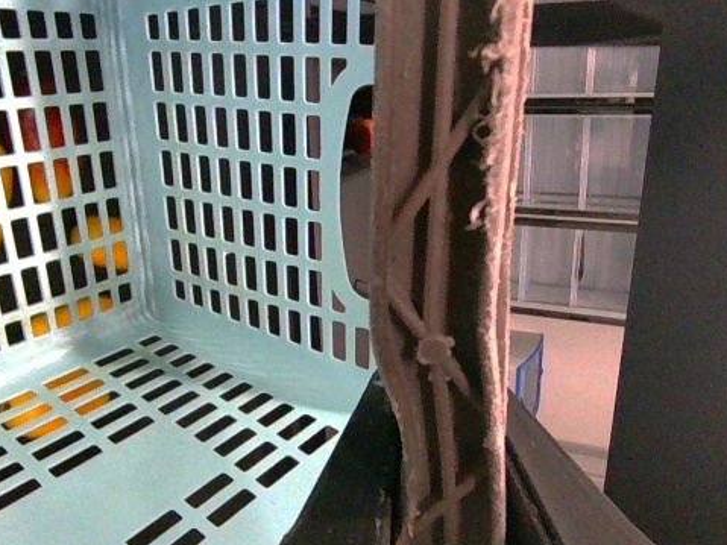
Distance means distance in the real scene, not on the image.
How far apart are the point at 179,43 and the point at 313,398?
0.676 feet

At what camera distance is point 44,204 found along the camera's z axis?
0.328 meters

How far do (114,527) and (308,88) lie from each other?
0.217 metres

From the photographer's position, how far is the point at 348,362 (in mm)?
326

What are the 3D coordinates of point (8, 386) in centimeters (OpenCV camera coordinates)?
(-19.7, 6.3, 33.2)

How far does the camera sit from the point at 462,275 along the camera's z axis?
2.76 inches

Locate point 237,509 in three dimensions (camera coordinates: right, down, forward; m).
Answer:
(-0.056, 0.106, 0.269)

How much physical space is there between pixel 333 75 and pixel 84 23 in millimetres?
152

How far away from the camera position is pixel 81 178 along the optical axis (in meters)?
0.342

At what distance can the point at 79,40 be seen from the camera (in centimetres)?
32.0

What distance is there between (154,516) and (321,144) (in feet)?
0.621

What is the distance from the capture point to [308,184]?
0.304m

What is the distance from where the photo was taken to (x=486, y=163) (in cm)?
6.9

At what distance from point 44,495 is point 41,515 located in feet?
0.038

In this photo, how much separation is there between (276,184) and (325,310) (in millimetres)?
72

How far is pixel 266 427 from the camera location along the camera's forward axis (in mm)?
319

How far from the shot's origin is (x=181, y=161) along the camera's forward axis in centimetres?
34.6

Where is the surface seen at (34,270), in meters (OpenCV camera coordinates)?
(-0.183, -0.002, 0.333)

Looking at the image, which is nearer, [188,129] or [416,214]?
[416,214]

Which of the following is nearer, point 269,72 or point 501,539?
point 501,539
